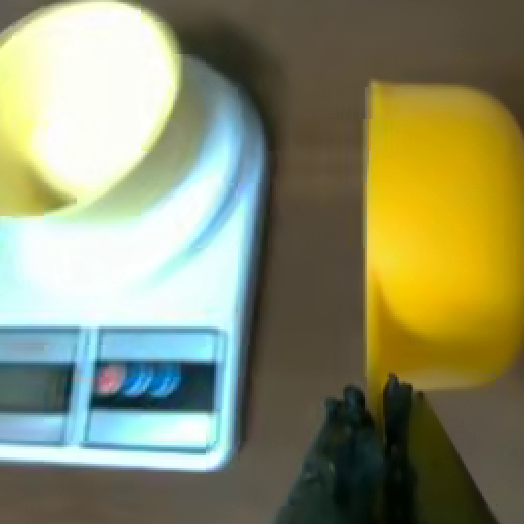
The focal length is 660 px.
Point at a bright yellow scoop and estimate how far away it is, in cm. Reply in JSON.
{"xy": [450, 234], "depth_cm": 10.7}
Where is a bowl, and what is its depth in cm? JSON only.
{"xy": [61, 107], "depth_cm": 34.2}
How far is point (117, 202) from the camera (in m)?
0.289
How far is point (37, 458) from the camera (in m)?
0.306
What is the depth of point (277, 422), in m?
0.303
